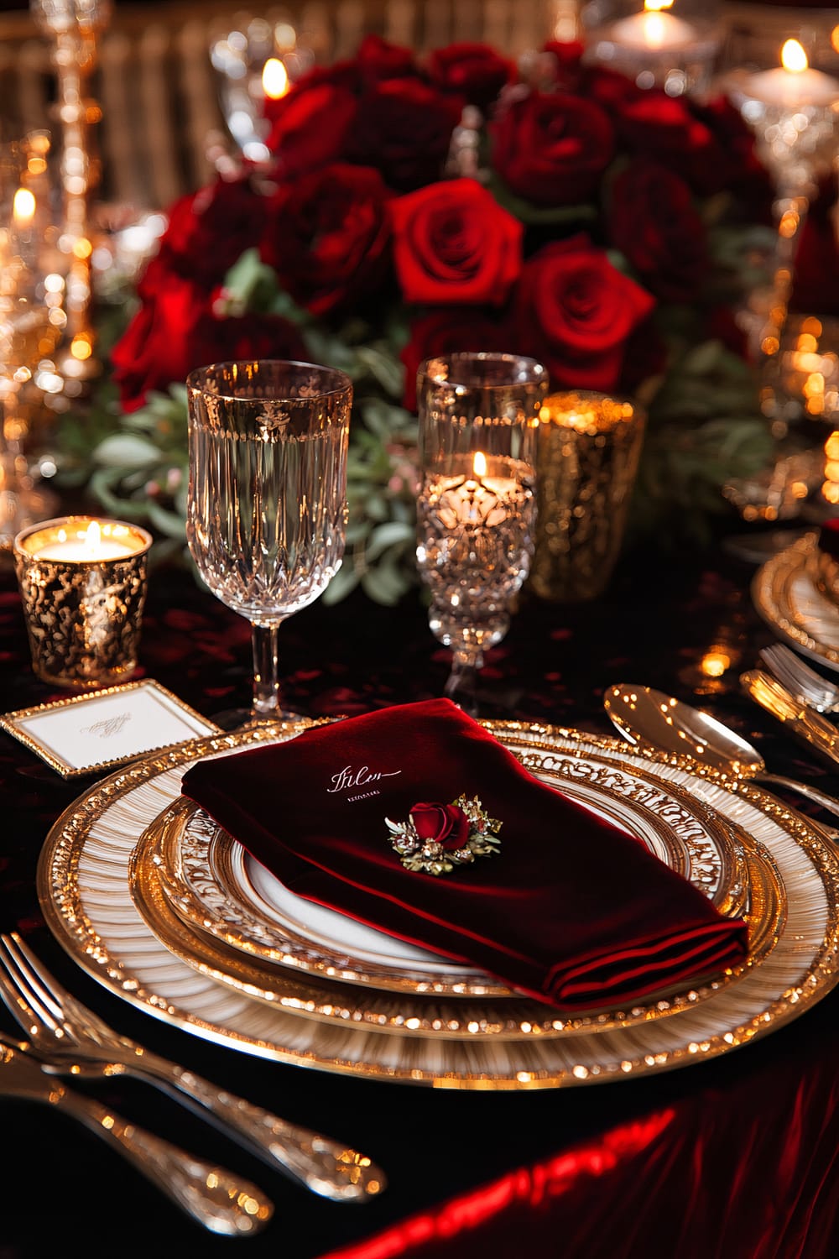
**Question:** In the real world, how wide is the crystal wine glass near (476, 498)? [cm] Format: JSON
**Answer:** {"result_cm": 5.8}

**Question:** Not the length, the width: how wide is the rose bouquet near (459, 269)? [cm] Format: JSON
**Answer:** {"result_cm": 38.3}

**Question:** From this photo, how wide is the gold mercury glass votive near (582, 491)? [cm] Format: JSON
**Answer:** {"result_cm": 5.3}

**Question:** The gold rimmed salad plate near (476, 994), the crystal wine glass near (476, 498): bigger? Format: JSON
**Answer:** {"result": "gold rimmed salad plate"}

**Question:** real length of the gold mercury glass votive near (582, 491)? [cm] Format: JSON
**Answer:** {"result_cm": 11.8}

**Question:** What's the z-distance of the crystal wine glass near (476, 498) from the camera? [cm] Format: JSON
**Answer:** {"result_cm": 103.8}

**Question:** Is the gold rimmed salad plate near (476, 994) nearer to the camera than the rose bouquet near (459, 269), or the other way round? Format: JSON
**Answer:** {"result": "gold rimmed salad plate"}

